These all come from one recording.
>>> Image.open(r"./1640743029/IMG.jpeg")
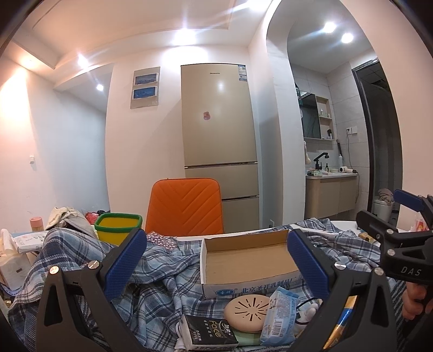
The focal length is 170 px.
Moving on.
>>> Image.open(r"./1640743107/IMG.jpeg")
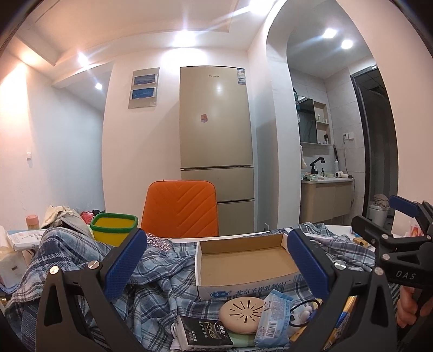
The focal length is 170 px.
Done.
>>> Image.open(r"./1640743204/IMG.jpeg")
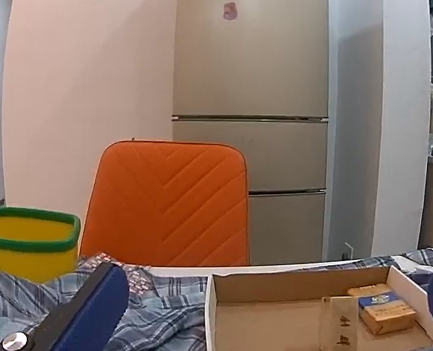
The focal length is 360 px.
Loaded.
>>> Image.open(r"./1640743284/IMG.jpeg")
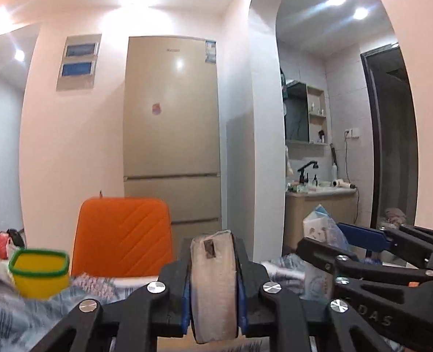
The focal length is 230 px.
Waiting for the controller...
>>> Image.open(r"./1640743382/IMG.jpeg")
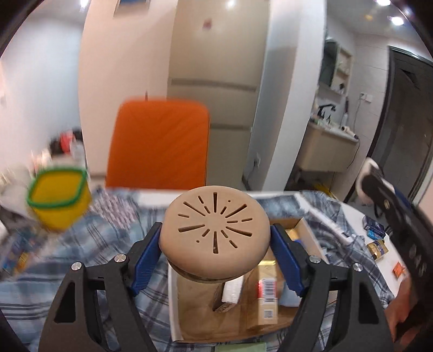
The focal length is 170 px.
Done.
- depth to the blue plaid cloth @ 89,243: 0.19 metres
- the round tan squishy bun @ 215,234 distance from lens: 0.09 metres
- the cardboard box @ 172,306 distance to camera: 0.14 metres
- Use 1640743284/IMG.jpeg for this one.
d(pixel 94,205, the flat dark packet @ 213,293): 0.74 metres
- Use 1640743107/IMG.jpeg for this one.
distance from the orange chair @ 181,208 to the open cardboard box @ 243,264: 0.43 metres
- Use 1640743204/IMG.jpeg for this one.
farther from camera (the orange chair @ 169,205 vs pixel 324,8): pixel 324,8
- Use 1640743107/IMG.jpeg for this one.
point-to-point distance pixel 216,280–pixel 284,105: 1.43 metres
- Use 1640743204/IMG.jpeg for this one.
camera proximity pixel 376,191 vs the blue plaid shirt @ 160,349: the blue plaid shirt @ 160,349
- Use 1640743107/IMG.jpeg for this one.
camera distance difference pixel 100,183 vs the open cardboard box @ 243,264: 2.57 metres
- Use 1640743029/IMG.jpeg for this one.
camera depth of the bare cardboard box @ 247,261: 0.35 metres
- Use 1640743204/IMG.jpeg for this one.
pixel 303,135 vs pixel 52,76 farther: pixel 52,76
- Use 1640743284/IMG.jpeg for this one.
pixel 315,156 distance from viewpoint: 2.09 metres
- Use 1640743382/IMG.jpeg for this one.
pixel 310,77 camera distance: 0.87 metres
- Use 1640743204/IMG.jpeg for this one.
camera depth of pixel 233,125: 1.14 metres
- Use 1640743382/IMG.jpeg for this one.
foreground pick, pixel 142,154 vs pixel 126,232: pixel 126,232
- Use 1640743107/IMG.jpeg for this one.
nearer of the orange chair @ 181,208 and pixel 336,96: the orange chair @ 181,208
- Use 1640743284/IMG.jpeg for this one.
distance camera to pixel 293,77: 2.00 metres
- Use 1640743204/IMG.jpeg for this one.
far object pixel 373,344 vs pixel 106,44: pixel 106,44
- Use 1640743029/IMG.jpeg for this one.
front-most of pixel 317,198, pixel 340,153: pixel 317,198
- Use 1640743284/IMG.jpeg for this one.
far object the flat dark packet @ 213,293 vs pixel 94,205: pixel 94,205
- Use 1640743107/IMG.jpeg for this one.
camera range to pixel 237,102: 1.14 metres
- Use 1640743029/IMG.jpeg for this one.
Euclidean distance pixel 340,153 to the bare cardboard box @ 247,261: 2.23 metres
